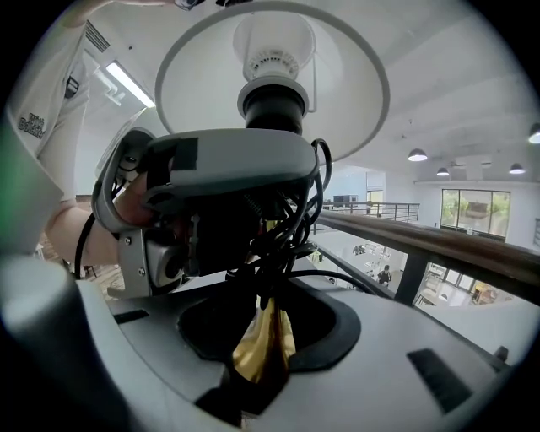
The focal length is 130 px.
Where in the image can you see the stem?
(266, 332)

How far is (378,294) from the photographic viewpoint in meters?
0.336

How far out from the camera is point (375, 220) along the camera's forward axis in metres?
0.371
